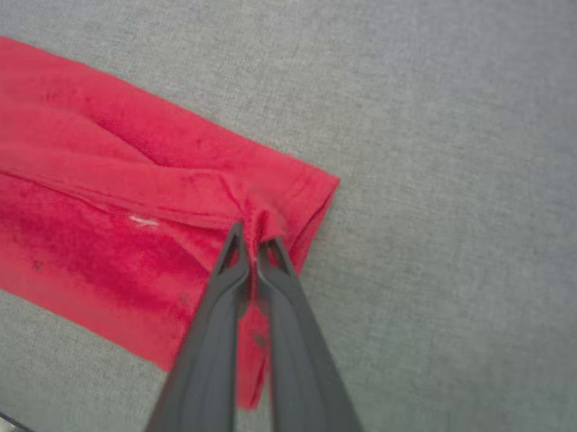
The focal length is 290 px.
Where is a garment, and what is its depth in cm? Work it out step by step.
Location: (70, 188)
Opposite edges: (12, 293), (110, 76)
Size in the image = sqrt((110 - 12)**2 + (293 - 76)**2) = 238 px
Real size ~ 14.0 cm
Distance = focal length * real size / size in the image = 290 * 14.0 / 238 = 17.1 cm
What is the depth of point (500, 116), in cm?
15.7
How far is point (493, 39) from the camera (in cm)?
16.9
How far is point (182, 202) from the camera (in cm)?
15.3
